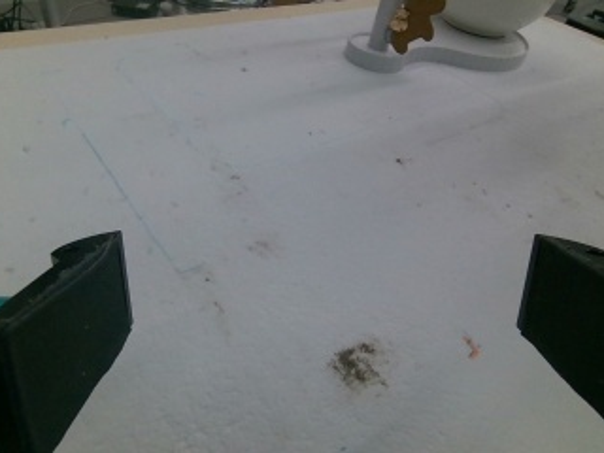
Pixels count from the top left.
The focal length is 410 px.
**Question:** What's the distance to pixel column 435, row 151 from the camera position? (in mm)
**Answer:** 300

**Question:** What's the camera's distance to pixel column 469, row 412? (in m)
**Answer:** 0.166

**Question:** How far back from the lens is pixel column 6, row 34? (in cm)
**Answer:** 34.8

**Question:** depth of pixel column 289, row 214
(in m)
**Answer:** 0.228

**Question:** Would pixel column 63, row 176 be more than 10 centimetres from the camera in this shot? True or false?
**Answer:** True.

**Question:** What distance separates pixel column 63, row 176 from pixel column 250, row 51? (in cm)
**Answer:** 21.6

